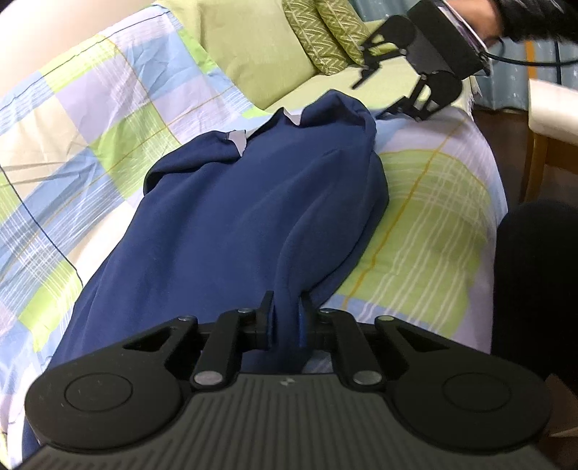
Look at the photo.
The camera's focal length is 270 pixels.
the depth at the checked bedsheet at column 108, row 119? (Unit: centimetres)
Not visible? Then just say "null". 41.1 centimetres
